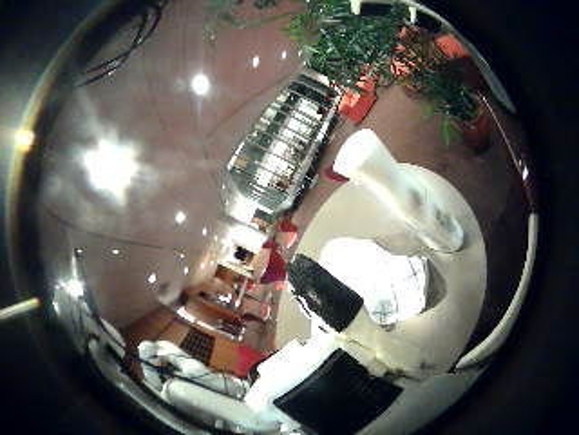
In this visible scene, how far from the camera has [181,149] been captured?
2026 millimetres

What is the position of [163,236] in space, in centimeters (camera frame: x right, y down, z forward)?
(-285.3, 51.8, 245.1)

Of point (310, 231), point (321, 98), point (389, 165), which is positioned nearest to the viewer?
point (389, 165)

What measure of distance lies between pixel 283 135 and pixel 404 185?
584.6cm

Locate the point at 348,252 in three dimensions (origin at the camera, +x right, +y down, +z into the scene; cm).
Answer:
(19.3, 12.4, 40.9)

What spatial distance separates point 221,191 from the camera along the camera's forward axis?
451.9cm

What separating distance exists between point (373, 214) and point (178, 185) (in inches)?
131.16

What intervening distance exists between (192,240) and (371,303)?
194.06 inches

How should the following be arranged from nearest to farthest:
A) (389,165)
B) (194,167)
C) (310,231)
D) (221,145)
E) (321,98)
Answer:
(389,165) < (310,231) < (194,167) < (221,145) < (321,98)

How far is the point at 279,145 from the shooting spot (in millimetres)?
5103

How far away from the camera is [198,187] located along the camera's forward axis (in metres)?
3.139

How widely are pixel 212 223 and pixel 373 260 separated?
5564 millimetres

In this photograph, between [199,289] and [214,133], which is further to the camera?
[199,289]

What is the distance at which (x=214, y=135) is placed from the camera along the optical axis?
2.710 metres

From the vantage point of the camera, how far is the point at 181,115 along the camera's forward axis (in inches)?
61.82

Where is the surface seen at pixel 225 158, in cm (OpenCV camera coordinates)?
(-186.5, -165.4, 372.5)

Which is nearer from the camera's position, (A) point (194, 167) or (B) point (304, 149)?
(A) point (194, 167)

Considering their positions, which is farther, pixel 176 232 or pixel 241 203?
pixel 241 203

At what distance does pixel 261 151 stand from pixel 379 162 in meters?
5.571

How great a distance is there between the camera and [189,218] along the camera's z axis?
327.6cm

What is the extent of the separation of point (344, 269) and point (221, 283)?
6.961 m

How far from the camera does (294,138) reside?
5.090m

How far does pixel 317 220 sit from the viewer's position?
860 millimetres
